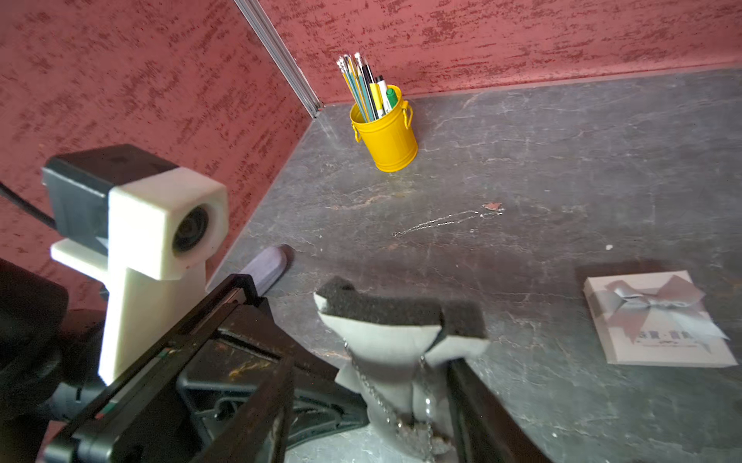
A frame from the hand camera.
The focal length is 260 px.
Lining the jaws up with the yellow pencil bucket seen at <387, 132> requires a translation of 33 mm to the right and 23 mm up.
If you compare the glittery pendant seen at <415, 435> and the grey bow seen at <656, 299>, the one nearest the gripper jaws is the glittery pendant.
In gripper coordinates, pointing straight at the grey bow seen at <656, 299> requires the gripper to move down.
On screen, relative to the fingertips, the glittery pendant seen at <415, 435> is lower.
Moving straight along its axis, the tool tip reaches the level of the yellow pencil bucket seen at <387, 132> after 403 mm.
